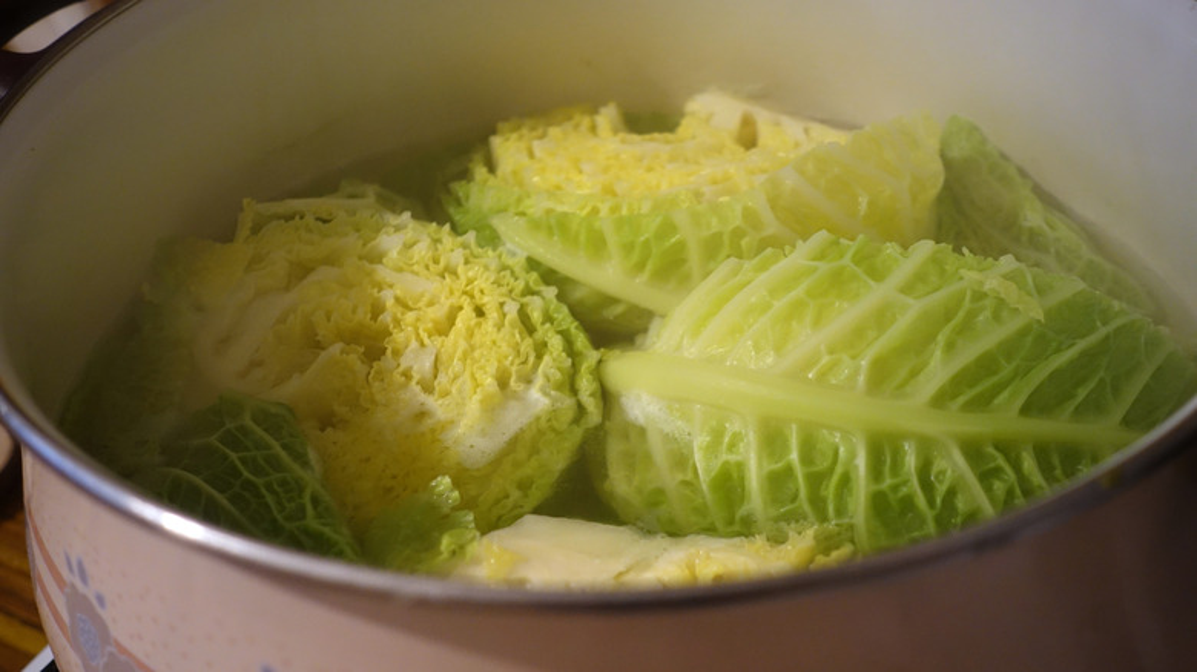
Prompt: What is the range offset of the surface at 209,128 behind the surface at 990,398? No need to be exact.
Response: approximately 0.09m

Prompt: What distance is the savoy cabbage wedge at 358,355 from the camera at? No need to be exact.
Response: approximately 0.38m

Prompt: how about the surface at 966,441, is it farther than 0.2m from the camera
Response: yes

Prompt: distance from camera to the surface at 817,335? No need to be exact.
Response: approximately 0.35m

Prompt: If you measured straight from the surface at 966,441 to the savoy cabbage wedge at 358,355 with a ruler, what would you get? No need to be exact.
Response: approximately 0.15m

